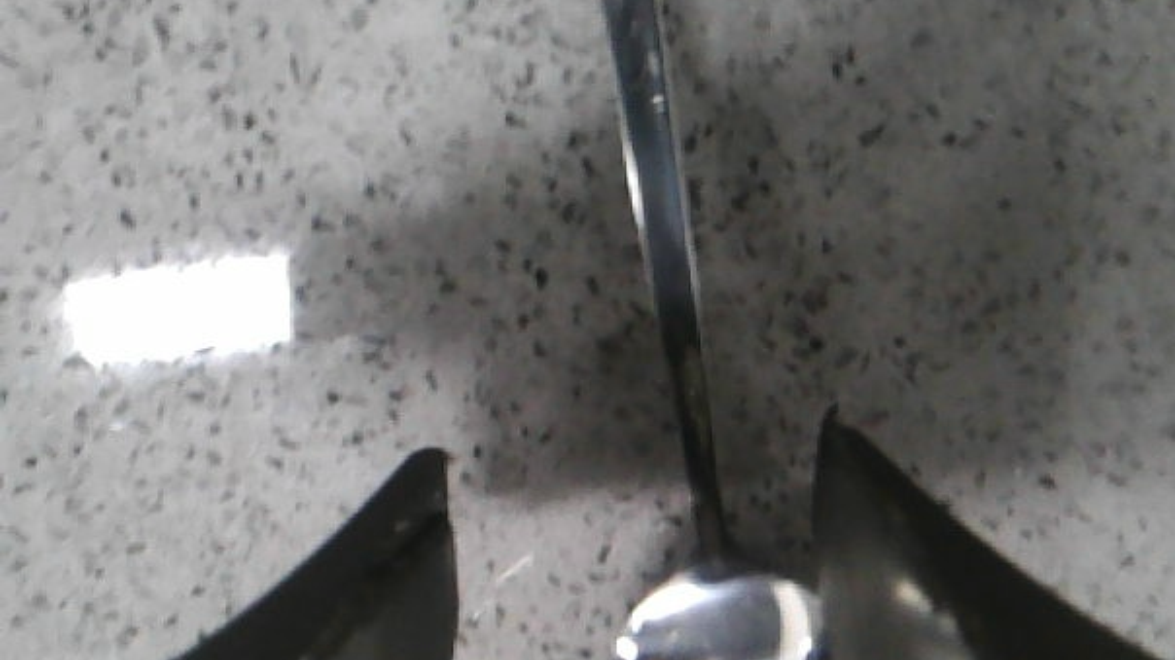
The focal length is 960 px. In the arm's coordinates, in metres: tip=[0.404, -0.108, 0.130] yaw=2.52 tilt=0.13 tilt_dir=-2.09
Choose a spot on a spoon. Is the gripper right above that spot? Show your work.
Spoon: pixel (720, 655)
Spot straight below the gripper: (640, 441)
Gap right in the image: about 0.012 m
Gap up in the image: about -0.033 m
Image right, in the arm's axes = (cos(yaw), sin(yaw)) = (cos(2.52), sin(2.52)) = (-0.813, 0.582)
Image up, in the arm's axes = (-sin(yaw), cos(yaw)) = (-0.582, -0.813)
Move = gap right * image right + gap up * image up = 0.012 * (-0.813, 0.582) + (-0.033) * (-0.582, -0.813) = (0.009, 0.034) m
Target = tip + move = (0.404, -0.108) + (0.009, 0.034) = (0.413, -0.074) m
Length of the move = sqrt(0.009^2 + 0.034^2) = 0.035 m
Lined up (within 0.02 m)? 0.035 >= 0.02, so no
